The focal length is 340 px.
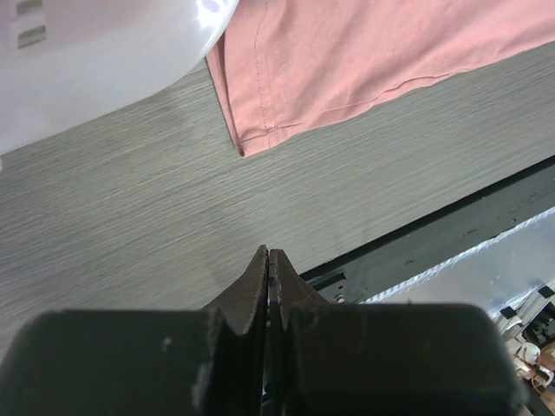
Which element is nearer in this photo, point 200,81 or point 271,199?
point 200,81

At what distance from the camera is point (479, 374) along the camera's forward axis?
0.03 m

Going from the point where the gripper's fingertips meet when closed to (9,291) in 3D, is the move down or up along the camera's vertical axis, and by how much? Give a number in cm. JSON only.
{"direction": "down", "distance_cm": 3.7}

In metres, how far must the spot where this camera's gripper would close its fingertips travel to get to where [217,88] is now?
0.10

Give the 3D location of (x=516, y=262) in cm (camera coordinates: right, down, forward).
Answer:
(42.9, 9.4, 60.7)

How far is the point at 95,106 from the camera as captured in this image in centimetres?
7.3

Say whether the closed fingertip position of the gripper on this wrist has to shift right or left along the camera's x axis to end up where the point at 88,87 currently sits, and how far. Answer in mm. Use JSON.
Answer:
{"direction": "left", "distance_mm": 37}

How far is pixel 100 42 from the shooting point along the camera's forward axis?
70mm

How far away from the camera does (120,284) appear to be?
26.3 cm

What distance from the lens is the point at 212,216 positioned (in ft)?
0.83

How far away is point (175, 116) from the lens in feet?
0.63

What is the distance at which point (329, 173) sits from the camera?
274 millimetres

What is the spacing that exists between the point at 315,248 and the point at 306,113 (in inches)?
6.11

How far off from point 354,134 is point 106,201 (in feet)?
0.58

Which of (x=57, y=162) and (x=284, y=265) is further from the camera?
(x=57, y=162)

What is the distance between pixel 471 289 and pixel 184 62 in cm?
66.8

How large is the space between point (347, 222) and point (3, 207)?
0.856 feet

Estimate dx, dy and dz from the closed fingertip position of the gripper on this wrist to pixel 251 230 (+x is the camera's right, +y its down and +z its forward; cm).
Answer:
(-1.9, -0.1, 13.2)

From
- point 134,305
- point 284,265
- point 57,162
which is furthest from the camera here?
point 134,305

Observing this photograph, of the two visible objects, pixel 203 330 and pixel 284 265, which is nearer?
pixel 203 330

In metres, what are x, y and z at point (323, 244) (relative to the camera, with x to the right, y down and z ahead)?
(0.044, 0.034, 0.337)

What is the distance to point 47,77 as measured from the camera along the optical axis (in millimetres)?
70

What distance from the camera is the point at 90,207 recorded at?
20.9cm

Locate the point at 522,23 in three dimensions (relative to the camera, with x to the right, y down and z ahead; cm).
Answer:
(17.6, -13.5, 24.4)

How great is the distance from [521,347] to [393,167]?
3.342ft

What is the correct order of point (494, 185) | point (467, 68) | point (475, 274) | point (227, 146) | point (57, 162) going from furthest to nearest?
1. point (475, 274)
2. point (494, 185)
3. point (467, 68)
4. point (227, 146)
5. point (57, 162)

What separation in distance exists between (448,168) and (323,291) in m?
0.18
